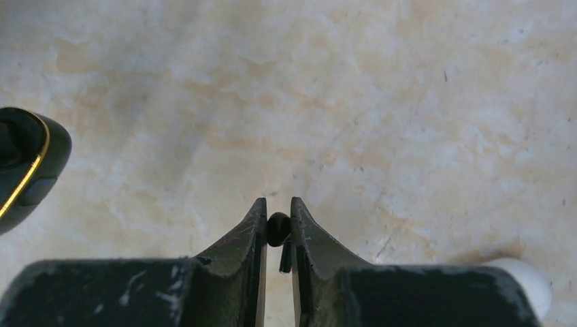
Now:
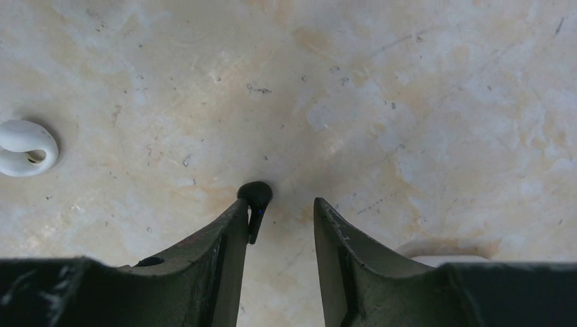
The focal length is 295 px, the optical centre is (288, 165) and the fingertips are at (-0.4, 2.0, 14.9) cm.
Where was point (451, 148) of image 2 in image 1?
[422, 180]
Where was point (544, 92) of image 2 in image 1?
[466, 116]
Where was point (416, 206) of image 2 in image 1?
[421, 233]
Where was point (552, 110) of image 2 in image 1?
[482, 124]
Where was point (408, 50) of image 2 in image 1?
[353, 132]
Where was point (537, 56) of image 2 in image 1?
[443, 98]
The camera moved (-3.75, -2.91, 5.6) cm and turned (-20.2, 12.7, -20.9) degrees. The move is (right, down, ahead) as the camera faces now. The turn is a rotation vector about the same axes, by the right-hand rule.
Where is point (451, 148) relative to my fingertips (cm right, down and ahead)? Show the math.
In image 1: (422, 180)
Lens distortion: small
Without the rotation = (422, 180) rotated by (20.2, -12.7, 20.9) degrees = (357, 112)
Parallax in x = 357 - 451 = -94 px
Pixels from centre = 357 - 288 = 69 px
Depth = (focal length × move right - pixels from centre × move ahead) / parallax = (295 × (-3.75) - 69 × 5.6) / (-94) = (-1106.25 - 386.4) / (-94) = -1492.65 / (-94) = 15.9 cm
Right of the camera = (x - centre x) × depth / focal length = (451 - 288) × 15.9 / 295 = 8.8 cm
Down from the camera = (y - centre y) × depth / focal length = (148 - 165) × 15.9 / 295 = -0.9 cm
From the fingertips = (right, down, depth) - fingertips = (8.8, -0.9, 15.9) - (-0.4, 2.0, 14.9) = (9.2, -2.9, 1.0) cm
Would closing now pinch that exact spot? no
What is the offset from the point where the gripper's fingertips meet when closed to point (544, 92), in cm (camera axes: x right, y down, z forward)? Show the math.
In image 1: (466, 116)
Lens distortion: small
Without the rotation = (466, 116) rotated by (20.2, -12.7, 20.9) degrees = (421, 70)
Parallax in x = 421 - 544 = -123 px
Pixels from centre = 421 - 288 = 133 px
Depth = (focal length × move right - pixels from centre × move ahead) / parallax = (295 × (-3.75) - 133 × 5.6) / (-123) = (-1106.25 - 744.8) / (-123) = -1851.05 / (-123) = 15.0 cm
Right of the camera ≈ 13.2 cm
Down from the camera ≈ -3.8 cm
From the fingertips = (right, down, depth) - fingertips = (13.2, -3.8, 15.0) - (-0.4, 2.0, 14.9) = (13.6, -5.8, 0.1) cm
Would closing now pinch that exact spot? no
